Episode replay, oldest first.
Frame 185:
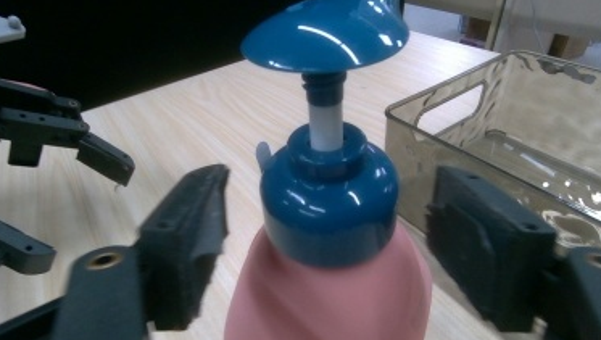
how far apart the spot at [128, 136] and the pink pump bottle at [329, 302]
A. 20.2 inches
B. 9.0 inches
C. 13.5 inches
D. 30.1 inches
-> C
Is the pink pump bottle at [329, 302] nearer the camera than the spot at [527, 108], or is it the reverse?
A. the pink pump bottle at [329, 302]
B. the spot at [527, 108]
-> A
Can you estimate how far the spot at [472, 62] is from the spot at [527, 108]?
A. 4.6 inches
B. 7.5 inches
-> B
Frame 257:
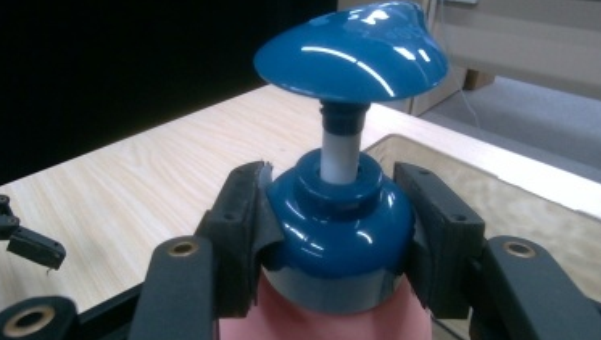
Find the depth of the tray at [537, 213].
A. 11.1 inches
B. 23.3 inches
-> A
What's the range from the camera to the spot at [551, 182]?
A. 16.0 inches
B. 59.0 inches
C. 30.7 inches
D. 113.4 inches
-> A
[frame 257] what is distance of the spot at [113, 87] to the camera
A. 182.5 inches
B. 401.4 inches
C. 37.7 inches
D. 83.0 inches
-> C
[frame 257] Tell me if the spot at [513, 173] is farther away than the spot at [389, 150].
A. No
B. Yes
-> B
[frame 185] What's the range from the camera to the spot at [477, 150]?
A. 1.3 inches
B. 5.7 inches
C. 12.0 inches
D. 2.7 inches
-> C
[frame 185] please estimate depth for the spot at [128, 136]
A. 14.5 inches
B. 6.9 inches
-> A
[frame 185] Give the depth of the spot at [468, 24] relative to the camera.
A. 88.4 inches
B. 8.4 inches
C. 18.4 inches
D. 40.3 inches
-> A
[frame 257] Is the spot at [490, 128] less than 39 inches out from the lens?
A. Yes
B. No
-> B
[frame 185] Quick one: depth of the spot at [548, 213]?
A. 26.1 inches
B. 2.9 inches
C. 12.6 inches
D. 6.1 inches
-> D
